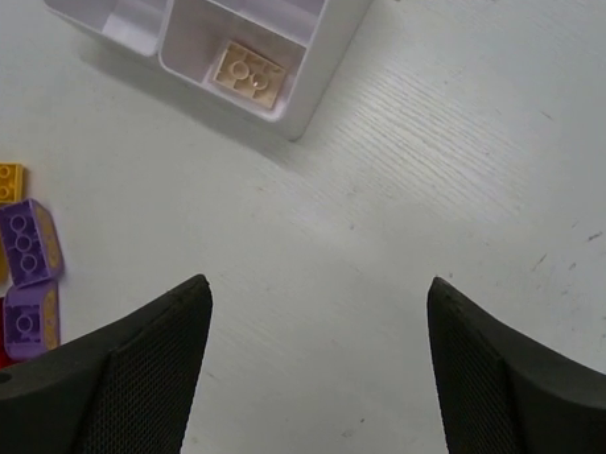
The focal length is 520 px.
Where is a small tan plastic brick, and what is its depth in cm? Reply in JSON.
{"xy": [243, 71], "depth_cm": 38.2}
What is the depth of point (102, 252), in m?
0.412
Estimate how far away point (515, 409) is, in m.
0.077
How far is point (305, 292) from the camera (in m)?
0.398
